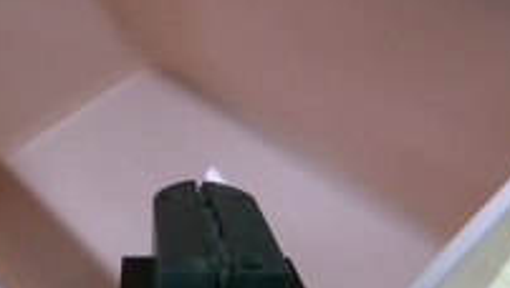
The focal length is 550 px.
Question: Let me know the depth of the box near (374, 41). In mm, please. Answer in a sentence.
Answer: The box near (374, 41) is at a depth of 208 mm.

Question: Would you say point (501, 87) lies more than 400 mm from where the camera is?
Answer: No

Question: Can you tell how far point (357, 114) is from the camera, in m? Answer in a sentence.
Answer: The camera sees point (357, 114) at a depth of 0.235 m.

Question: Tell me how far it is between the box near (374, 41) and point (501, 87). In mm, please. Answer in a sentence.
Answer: The box near (374, 41) and point (501, 87) are 45 mm apart.

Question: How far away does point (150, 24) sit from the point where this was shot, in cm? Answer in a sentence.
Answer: Measured from the camera, point (150, 24) is 29.7 cm away.

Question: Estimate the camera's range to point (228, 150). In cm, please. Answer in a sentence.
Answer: The camera is separated from point (228, 150) by 27.7 cm.

